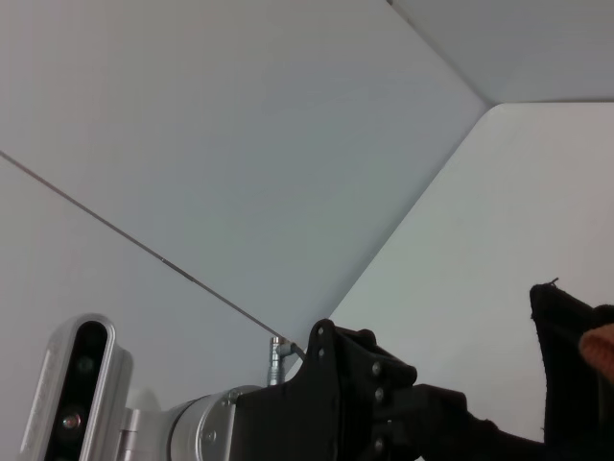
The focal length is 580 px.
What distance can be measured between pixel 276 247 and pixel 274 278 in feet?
0.125

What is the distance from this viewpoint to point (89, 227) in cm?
61.2

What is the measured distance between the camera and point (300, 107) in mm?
665

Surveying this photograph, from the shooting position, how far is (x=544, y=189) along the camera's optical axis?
55.8 centimetres

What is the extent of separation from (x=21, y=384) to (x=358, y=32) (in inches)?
21.08

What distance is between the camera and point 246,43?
0.630m

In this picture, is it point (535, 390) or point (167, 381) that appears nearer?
point (535, 390)

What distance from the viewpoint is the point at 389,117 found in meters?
0.704

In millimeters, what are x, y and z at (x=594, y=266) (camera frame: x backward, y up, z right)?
(-457, -27, 219)

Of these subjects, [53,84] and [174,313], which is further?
[174,313]

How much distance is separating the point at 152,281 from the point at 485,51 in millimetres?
448

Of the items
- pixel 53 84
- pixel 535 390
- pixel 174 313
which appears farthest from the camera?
pixel 174 313

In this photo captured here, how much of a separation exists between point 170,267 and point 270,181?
14.9cm

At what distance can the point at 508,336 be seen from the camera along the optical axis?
0.482 meters

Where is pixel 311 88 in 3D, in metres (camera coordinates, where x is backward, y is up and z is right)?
(-0.665, 0.164, -0.003)

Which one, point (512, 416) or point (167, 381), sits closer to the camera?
point (512, 416)

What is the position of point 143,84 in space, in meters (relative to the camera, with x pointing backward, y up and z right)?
(-0.603, 0.151, -0.175)

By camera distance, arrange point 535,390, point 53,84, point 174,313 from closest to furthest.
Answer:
point 535,390 < point 53,84 < point 174,313

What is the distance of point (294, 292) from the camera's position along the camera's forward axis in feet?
2.333

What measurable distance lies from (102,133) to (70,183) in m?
0.061

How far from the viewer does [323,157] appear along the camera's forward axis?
2.255ft

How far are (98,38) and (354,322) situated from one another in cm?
40.7

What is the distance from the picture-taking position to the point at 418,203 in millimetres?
733
